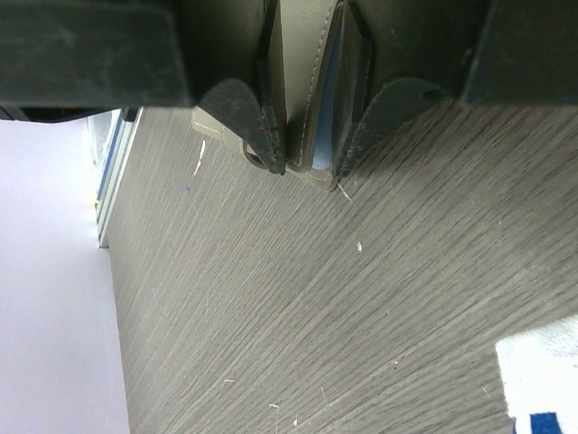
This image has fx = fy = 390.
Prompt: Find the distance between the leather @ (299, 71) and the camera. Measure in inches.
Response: About 5.8 in

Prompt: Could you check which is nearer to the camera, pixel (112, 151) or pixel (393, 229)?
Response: Pixel (393, 229)

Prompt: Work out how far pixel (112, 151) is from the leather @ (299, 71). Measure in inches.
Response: About 16.5 in

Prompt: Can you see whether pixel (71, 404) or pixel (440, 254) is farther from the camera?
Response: Pixel (71, 404)

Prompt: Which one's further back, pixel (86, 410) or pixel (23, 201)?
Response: Pixel (23, 201)

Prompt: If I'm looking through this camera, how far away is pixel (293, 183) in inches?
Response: About 7.1 in

